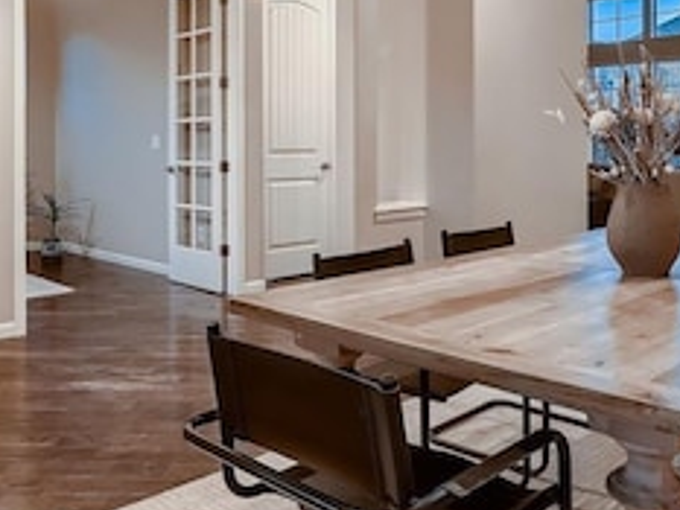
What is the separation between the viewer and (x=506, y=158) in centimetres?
422

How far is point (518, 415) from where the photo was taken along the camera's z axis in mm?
3228

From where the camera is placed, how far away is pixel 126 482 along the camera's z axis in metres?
2.65

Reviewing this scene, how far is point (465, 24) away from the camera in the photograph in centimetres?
395

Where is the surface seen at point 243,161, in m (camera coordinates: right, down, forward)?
(-0.70, -0.72, 5.43)

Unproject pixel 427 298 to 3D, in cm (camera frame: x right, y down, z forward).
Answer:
(21, 9, 184)

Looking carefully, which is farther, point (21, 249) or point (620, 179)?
point (21, 249)

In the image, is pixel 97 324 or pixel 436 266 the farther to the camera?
pixel 97 324

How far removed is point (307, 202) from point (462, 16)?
2.43 meters

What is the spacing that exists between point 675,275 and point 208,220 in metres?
4.16

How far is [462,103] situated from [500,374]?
294 centimetres

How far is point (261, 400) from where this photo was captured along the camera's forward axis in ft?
4.69

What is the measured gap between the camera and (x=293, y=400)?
53.2 inches

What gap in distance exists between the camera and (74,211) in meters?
7.41

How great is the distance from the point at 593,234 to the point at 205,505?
177cm

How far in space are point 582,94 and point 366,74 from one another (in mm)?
1946

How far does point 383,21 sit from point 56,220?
14.5ft

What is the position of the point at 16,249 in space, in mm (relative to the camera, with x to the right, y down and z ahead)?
(-1850, -69, 4348)

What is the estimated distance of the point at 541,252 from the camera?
257cm

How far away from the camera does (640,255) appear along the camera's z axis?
2.07 metres
